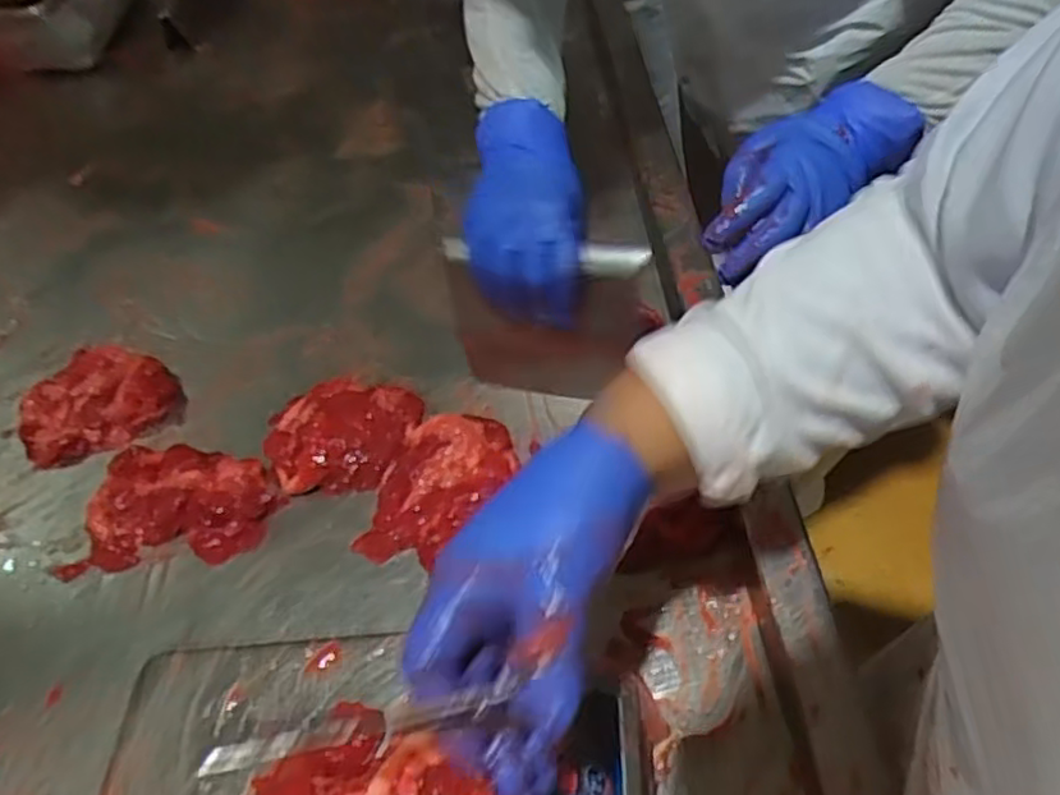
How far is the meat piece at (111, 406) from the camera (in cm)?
69.9
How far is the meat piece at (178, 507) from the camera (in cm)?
62.0
